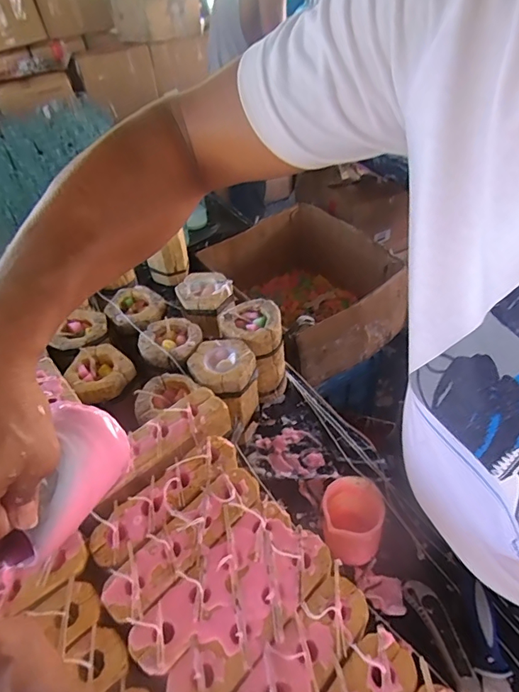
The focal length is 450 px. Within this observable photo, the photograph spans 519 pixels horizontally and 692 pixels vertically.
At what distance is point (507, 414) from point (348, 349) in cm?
75.6

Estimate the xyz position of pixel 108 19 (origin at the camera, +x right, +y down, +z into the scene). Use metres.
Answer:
(-0.703, -1.516, 2.074)

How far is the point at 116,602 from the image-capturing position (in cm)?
36.9

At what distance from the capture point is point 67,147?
1.454 metres

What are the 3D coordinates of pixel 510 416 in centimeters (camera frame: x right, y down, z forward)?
(15.4, 4.3, 27.3)

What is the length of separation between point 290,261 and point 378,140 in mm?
1047

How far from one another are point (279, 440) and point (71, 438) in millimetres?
404

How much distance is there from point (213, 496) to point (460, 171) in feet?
1.115

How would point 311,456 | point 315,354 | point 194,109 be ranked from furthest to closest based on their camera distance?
point 315,354
point 311,456
point 194,109

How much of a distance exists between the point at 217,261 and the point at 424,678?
3.312 feet

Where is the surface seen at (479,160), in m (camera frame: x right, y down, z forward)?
(0.113, -0.095, 0.230)

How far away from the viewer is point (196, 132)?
33.5cm

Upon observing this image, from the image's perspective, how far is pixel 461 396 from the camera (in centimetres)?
30.0

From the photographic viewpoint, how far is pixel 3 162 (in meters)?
1.352

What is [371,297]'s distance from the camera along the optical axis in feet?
3.272

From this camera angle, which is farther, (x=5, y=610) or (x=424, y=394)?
(x=5, y=610)

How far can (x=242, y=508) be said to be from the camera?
421mm

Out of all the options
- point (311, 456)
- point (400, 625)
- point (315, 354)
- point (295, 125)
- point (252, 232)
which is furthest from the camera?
point (252, 232)

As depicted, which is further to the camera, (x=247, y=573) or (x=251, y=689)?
(x=247, y=573)

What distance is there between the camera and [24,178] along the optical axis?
1.286 m

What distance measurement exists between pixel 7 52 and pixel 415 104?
2.349m

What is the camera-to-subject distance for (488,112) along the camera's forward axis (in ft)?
0.711

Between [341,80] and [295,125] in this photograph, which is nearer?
[341,80]
